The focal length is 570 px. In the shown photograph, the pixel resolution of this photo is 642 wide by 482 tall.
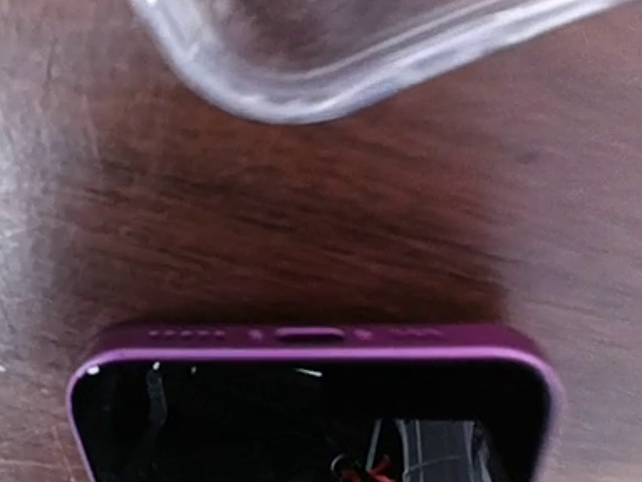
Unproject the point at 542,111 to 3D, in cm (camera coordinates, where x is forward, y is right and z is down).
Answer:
(6.7, 2.8, -1.7)

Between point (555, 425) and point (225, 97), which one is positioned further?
point (555, 425)

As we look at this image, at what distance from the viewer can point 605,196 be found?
0.242 ft

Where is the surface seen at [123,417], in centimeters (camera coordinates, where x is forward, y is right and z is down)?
(7.2, -2.7, 2.4)

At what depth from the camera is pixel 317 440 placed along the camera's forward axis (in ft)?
0.244

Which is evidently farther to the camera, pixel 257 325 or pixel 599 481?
pixel 599 481

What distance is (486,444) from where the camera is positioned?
0.248 feet

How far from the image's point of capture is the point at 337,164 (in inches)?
2.69

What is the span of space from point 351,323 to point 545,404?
0.099 ft

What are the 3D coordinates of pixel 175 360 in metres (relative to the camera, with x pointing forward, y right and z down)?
(0.068, -0.018, 0.015)

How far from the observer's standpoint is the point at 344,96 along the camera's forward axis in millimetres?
63

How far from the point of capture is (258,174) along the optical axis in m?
0.068

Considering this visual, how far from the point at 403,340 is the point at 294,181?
2.4cm

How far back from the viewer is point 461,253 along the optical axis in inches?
2.98

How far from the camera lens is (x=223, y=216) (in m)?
0.070

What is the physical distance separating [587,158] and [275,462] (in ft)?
0.198

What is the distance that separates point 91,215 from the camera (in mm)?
67

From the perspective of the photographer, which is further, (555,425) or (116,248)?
(555,425)

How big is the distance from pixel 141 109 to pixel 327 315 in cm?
3.7
